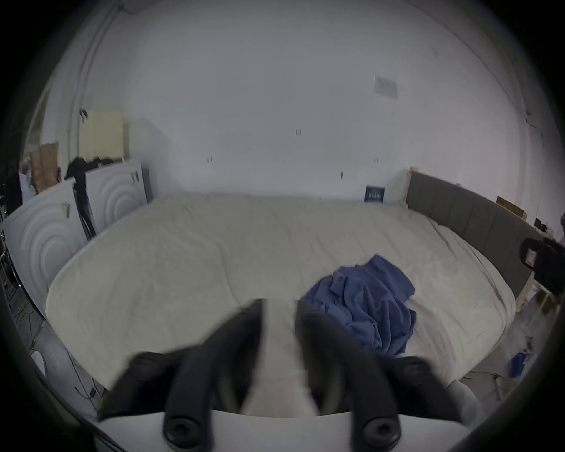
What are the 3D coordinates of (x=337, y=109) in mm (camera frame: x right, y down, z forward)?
(379, -817, 946)

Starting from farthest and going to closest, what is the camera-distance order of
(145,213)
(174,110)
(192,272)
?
(174,110)
(145,213)
(192,272)

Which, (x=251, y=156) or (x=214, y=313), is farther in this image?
(x=251, y=156)

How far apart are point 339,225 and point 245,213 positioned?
0.44 meters

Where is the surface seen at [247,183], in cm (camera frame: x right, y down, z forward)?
(-25.3, -31.8, 117.5)

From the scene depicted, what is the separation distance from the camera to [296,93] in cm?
90.3

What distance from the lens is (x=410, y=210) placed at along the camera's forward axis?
99.1 cm

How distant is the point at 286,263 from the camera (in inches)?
18.62

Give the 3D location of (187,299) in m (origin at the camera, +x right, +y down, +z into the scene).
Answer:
(-0.220, 0.168, 0.323)

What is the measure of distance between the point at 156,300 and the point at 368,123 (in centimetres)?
147.8

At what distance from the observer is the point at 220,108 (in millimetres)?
938

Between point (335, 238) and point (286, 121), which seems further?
point (286, 121)

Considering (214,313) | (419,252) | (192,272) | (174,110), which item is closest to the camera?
(214,313)

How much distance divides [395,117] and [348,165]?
596 mm

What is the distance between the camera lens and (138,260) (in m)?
0.41

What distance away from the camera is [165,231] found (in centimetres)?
58.3

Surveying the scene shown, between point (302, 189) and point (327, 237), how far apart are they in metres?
0.65

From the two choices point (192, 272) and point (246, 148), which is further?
point (246, 148)

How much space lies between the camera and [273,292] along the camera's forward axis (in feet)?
1.22

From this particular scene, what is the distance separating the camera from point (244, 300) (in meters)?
0.34

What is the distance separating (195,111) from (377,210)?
1.44m

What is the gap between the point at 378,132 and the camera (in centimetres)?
99.5

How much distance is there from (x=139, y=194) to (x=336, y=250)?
1.42 meters
